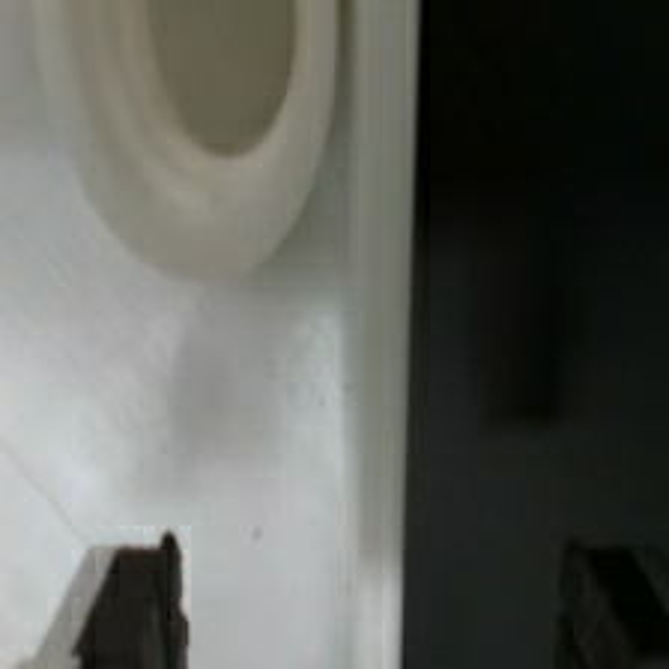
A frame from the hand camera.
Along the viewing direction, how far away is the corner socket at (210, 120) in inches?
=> 3.2 in
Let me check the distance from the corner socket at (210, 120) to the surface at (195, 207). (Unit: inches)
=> 0.3 in
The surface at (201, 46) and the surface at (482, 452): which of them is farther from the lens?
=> the surface at (482, 452)
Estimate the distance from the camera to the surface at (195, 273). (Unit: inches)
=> 3.2 in
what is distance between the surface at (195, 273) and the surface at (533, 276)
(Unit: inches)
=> 2.5 in
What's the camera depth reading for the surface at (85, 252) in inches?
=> 3.4 in
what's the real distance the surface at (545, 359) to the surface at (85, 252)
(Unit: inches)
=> 3.5 in
